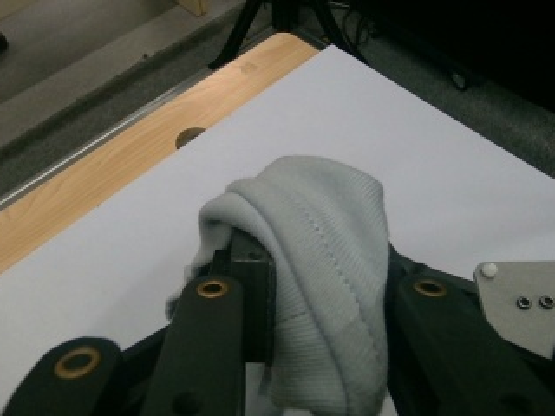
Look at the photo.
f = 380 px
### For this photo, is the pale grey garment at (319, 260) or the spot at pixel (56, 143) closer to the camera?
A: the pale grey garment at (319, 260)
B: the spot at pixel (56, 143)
A: the pale grey garment at (319, 260)

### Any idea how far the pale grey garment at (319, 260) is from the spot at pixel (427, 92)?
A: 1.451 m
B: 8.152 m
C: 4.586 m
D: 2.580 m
A: 1.451 m

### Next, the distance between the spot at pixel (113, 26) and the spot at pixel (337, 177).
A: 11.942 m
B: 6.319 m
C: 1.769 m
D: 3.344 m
C: 1.769 m

